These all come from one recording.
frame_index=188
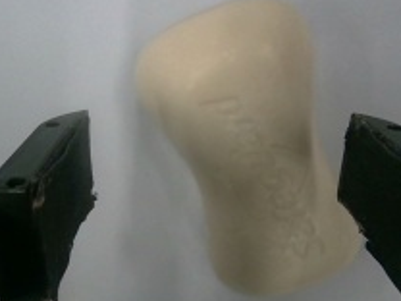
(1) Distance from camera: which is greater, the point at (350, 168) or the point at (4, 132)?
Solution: the point at (4, 132)
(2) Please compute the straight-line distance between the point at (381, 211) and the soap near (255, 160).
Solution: 36 millimetres
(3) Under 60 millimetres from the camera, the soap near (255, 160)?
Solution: no
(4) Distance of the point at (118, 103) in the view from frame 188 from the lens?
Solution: 141 millimetres
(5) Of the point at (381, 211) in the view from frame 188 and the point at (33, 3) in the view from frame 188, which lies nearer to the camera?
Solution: the point at (381, 211) in the view from frame 188
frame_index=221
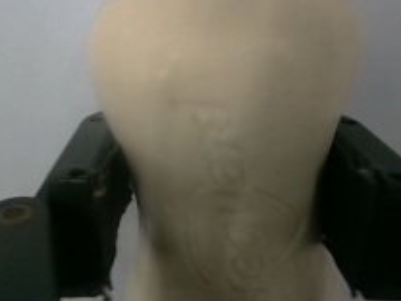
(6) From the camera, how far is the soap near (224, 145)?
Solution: 73 millimetres
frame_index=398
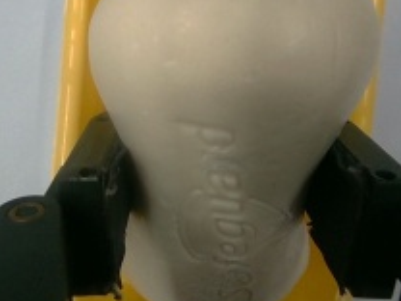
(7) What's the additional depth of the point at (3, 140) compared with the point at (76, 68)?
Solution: 32 millimetres
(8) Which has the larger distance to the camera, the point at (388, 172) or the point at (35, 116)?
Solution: the point at (35, 116)
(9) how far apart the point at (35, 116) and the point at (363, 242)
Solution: 119 millimetres
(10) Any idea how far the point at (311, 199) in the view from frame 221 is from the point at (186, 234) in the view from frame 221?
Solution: 26 millimetres
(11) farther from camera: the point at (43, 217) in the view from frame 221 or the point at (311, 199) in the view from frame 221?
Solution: the point at (311, 199) in the view from frame 221
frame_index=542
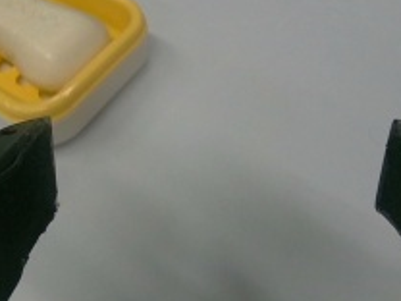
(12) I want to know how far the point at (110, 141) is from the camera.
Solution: 219 millimetres
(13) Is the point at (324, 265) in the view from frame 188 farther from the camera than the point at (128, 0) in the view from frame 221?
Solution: yes
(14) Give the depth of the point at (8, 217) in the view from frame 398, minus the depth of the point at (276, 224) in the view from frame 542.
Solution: -136 millimetres
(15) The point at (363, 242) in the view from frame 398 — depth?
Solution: 76 millimetres
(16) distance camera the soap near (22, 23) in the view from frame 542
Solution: 202 millimetres
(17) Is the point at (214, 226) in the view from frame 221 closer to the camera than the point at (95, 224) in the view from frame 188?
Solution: yes
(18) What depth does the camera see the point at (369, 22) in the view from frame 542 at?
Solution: 281 millimetres
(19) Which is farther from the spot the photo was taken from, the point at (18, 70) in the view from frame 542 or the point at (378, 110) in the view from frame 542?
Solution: the point at (378, 110) in the view from frame 542
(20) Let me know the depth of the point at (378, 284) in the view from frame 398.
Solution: 79 millimetres
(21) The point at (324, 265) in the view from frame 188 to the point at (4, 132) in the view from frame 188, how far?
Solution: 114 millimetres
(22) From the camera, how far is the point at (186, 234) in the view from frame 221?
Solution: 82 millimetres
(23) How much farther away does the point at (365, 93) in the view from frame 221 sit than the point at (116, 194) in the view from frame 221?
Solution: 24 millimetres
